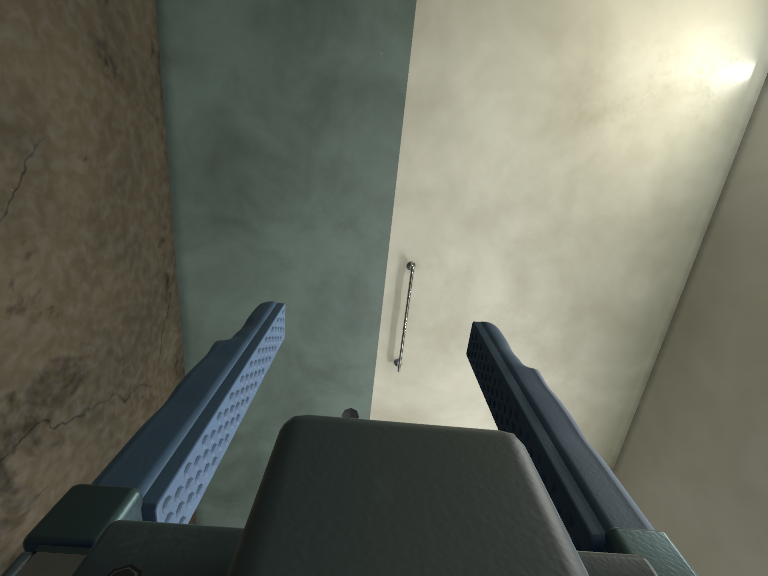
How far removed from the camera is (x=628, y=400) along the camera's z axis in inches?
92.15

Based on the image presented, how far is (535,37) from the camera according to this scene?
5.413 feet

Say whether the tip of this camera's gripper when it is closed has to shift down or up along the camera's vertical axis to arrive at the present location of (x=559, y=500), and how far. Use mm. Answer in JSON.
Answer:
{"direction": "down", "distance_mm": 29}

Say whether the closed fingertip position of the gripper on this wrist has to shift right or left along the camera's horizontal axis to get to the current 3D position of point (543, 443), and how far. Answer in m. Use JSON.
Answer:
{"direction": "right", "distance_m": 0.043}

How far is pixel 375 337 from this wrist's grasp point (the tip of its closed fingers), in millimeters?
1946

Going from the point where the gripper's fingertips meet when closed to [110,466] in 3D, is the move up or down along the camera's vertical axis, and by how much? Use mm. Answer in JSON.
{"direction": "down", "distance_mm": 17}

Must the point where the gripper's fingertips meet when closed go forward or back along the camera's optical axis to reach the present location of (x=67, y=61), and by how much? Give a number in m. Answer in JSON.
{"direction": "forward", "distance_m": 0.941}

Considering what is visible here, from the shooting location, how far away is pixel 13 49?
3.077 ft

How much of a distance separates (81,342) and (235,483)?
153.8cm

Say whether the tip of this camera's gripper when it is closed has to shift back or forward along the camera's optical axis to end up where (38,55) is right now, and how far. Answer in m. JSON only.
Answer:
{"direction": "forward", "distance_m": 0.842}

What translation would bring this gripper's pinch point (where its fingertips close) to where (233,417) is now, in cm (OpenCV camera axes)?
(-4.0, 1.8, -6.0)

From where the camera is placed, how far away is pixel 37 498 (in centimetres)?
112.8

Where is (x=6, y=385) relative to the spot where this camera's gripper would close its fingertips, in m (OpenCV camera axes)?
(-0.983, 0.237, 0.826)

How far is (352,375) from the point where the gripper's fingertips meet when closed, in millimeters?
2067

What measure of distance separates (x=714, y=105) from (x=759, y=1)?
16.43 inches

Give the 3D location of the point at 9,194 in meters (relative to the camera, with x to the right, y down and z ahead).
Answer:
(-0.944, -0.236, 0.958)

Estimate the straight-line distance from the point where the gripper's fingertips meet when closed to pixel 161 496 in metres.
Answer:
0.106

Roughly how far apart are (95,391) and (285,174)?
1146mm

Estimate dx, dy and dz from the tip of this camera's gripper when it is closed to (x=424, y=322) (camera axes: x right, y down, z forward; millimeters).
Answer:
(224, 171, 1915)

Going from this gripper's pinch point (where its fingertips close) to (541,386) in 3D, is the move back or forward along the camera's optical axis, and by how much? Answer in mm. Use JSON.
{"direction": "back", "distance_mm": 47}
